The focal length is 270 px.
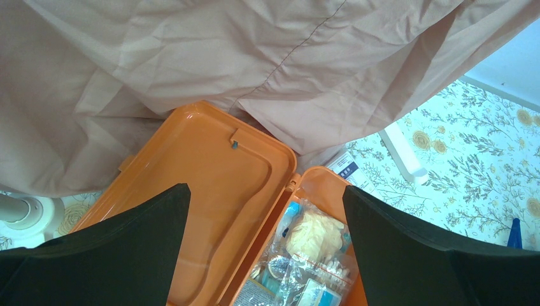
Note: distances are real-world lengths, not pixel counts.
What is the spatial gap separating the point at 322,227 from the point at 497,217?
0.353 metres

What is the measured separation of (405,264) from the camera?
0.083m

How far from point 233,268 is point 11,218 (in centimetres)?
23.8

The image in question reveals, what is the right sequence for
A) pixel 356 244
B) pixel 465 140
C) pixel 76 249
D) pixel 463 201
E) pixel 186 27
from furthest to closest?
pixel 465 140, pixel 463 201, pixel 186 27, pixel 356 244, pixel 76 249

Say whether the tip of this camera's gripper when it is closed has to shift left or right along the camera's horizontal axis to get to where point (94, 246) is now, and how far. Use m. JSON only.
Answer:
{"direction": "left", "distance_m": 0.043}

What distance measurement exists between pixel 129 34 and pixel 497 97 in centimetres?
72.0

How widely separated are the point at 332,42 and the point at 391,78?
0.114 meters

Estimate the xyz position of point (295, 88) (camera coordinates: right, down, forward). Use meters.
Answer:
(0.024, -0.067, 0.274)

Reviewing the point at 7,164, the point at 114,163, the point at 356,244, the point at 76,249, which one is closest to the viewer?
the point at 76,249

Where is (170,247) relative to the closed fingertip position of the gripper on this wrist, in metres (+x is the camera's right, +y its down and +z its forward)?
(-0.042, 0.022, -0.029)

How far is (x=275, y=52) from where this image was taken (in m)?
0.225

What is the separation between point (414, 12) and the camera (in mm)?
186

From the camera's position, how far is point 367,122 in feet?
1.163

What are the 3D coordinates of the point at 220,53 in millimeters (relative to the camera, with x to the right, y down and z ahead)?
(-42, -83, 223)

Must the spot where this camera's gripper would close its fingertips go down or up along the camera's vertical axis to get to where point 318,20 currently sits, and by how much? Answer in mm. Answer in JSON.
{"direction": "up", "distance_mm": 113}

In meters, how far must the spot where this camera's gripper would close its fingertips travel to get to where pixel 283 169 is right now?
0.163

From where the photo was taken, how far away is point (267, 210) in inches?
11.36

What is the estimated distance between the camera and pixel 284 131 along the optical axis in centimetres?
34.7

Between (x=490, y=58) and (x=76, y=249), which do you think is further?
(x=490, y=58)

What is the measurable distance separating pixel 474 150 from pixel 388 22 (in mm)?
466

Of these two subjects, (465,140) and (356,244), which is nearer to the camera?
(356,244)

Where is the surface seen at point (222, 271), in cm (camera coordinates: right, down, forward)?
(-4.7, 11.1, 26.4)

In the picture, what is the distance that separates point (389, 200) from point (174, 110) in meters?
0.359

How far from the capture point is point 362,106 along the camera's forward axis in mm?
335

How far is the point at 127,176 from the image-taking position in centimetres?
28.9

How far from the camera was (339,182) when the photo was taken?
320 millimetres

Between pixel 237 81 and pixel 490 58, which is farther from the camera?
pixel 490 58
